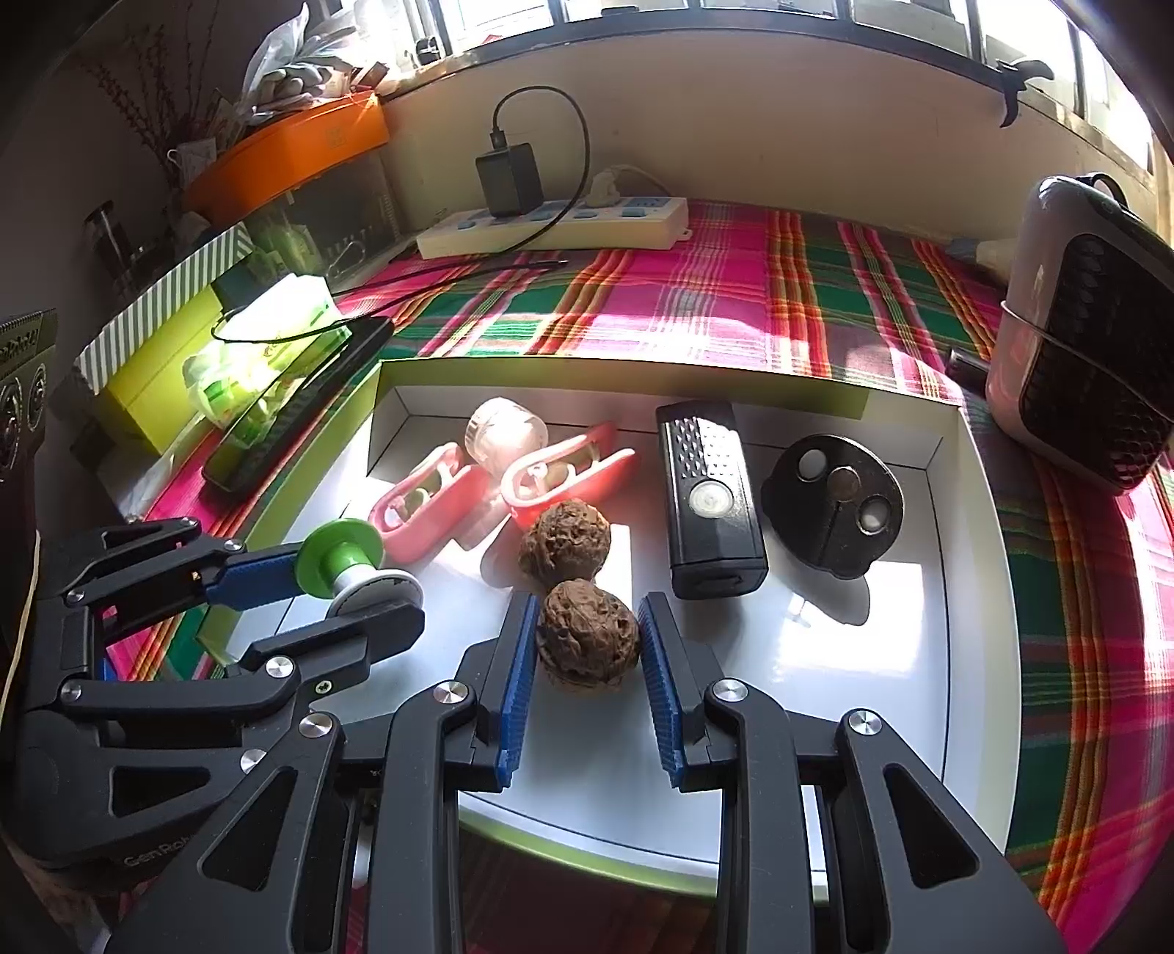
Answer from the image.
More than 51 millimetres wide: is that true of the black remote at <715, 534>? (yes/no) No
How far into the scene is the black remote at <715, 534>, counting from the camera? No need to be exact. 120 millimetres from the camera.
